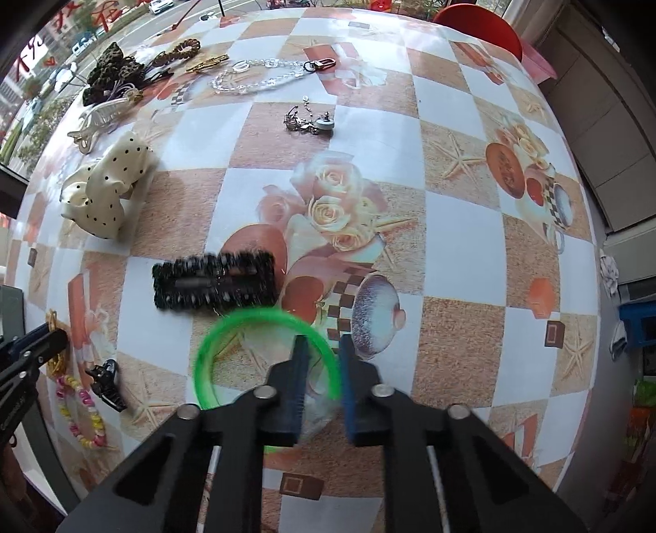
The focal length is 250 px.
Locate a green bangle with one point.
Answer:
[230, 328]

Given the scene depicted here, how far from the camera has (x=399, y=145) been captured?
14.9cm

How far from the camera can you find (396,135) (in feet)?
0.49

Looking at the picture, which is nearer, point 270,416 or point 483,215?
point 270,416

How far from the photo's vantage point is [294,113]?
0.15 m

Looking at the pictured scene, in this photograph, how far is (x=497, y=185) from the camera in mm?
145

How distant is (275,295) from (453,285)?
102 millimetres

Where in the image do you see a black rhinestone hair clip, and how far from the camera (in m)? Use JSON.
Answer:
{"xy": [213, 282], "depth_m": 0.127}

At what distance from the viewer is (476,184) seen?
0.14m

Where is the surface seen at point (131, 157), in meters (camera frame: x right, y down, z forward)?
(-0.125, -0.081, 0.116)

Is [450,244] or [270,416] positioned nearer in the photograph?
[270,416]

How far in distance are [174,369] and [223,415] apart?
0.08m

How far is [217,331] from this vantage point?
0.428 ft

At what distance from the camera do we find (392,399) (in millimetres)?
74

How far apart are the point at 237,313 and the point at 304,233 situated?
0.188ft

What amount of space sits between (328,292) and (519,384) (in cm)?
14.8

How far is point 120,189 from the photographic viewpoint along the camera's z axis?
117 mm

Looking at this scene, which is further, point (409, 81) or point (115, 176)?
point (409, 81)

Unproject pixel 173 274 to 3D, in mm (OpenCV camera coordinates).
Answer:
(-86, -3, 128)
